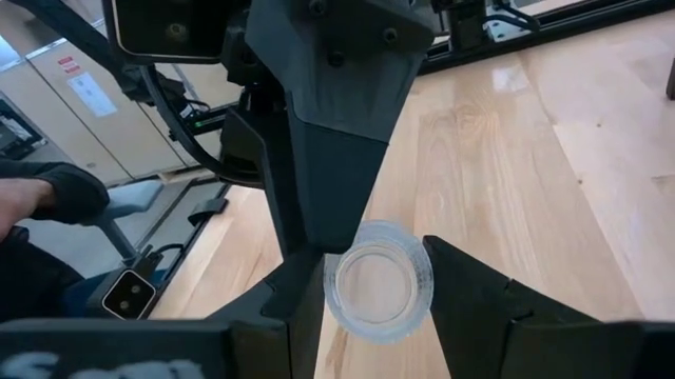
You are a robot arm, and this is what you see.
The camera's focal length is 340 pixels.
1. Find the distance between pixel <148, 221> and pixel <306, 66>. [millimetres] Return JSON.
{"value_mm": 2527}
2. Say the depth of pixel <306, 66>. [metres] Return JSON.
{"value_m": 0.097}
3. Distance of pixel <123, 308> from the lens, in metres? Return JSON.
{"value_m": 0.336}
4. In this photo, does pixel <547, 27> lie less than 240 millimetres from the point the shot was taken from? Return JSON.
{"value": false}
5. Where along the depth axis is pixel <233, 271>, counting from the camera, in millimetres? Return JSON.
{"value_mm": 366}
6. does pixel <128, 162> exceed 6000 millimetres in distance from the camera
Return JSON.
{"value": false}
